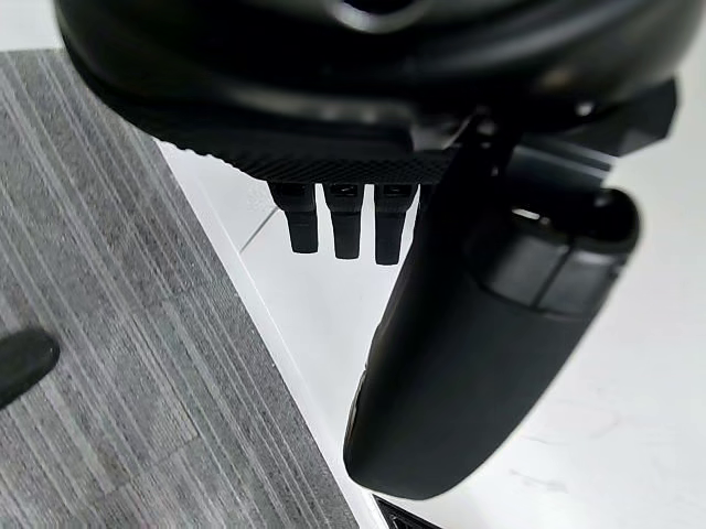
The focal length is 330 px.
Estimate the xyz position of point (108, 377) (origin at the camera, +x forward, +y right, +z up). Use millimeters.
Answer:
(481, -380, -145)

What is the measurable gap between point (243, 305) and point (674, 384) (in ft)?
1.931

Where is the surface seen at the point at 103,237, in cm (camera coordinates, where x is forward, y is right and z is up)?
(51.6, -41.5, 6.5)

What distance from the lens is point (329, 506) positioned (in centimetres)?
61.3

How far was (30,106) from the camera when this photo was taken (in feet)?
1.632

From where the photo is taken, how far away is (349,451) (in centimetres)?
7.4

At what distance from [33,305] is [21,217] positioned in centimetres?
13.1

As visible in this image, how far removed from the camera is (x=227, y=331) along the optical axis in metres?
0.584

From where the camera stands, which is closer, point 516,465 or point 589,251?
point 589,251

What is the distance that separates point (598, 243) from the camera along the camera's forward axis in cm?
4.2

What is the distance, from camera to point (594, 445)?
0.683 feet

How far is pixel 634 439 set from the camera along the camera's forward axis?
0.188 m

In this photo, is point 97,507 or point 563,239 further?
point 97,507

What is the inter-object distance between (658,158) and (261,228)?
0.398 metres

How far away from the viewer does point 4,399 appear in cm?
40.4

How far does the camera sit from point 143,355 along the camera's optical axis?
51.1 cm

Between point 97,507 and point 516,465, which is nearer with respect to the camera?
point 516,465

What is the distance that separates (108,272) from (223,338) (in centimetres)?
19.9

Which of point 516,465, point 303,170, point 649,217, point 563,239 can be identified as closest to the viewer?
point 563,239

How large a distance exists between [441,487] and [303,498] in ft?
2.113

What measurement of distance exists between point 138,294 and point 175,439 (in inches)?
9.19

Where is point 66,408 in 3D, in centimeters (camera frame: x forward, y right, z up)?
(44.8, -41.5, -17.8)

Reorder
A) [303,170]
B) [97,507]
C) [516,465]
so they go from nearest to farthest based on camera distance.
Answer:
[303,170], [516,465], [97,507]
